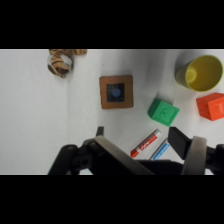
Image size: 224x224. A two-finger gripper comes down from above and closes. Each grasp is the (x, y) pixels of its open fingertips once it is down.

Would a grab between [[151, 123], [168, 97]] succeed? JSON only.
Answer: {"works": true}

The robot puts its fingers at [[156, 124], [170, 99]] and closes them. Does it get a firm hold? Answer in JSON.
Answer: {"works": true}

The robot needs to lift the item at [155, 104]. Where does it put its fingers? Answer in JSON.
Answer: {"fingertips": [[147, 118], [174, 102]]}

